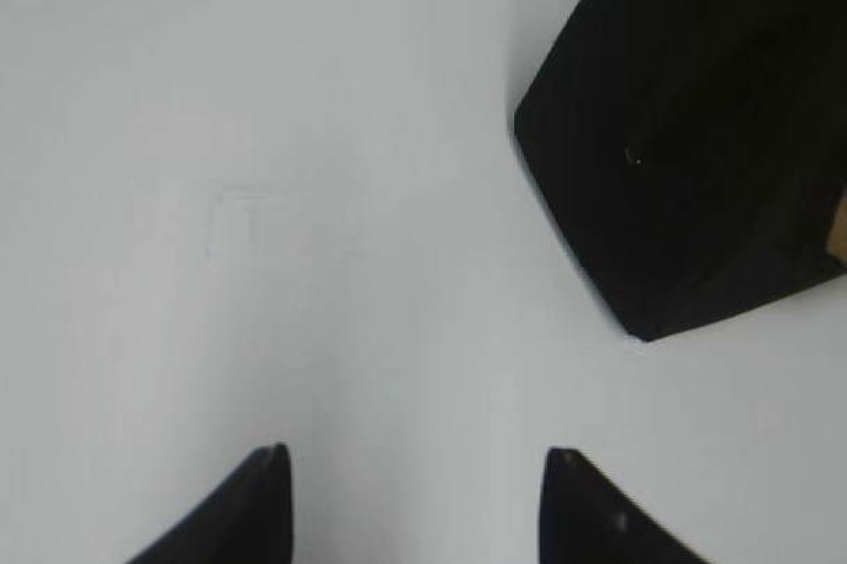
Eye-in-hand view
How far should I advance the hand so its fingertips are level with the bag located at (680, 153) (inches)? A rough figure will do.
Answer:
6 in
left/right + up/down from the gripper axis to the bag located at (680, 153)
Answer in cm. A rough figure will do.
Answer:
Right by 10 cm, then up by 4 cm
